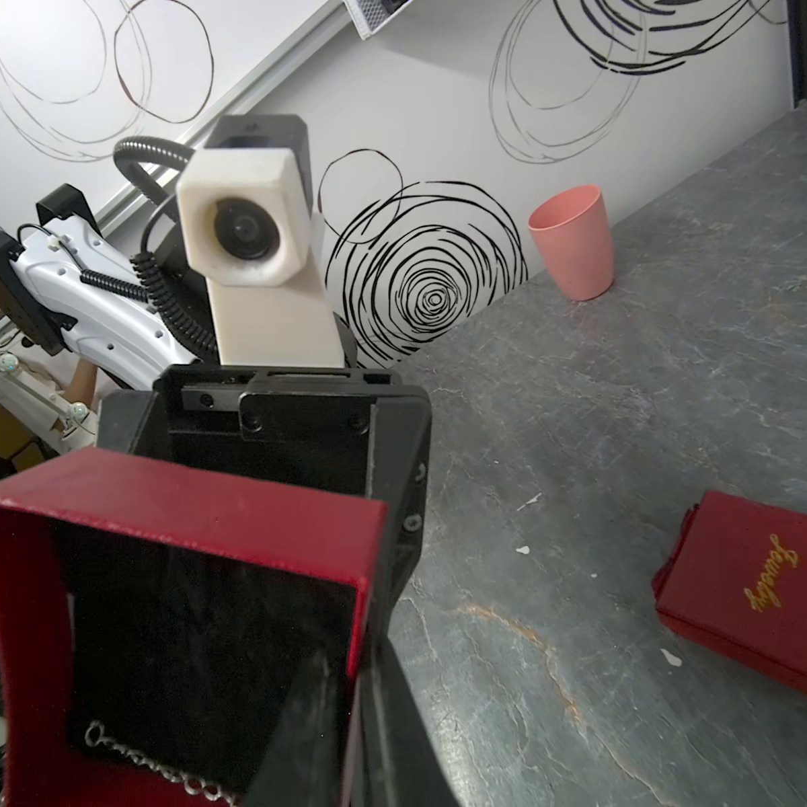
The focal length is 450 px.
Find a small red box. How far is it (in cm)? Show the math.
Position in the image: (780, 586)
Edge pixels: (759, 671), (798, 513)
Size in the image = √((798 − 759)² + (671 − 513)²) = 163 px
True size ≈ 8.4 cm
Distance from the camera = focal length × true size ÷ size in the image = 450 × 8.4 ÷ 163 = 23.2 cm
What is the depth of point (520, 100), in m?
0.60
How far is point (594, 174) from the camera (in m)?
0.64
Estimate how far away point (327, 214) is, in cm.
65.4
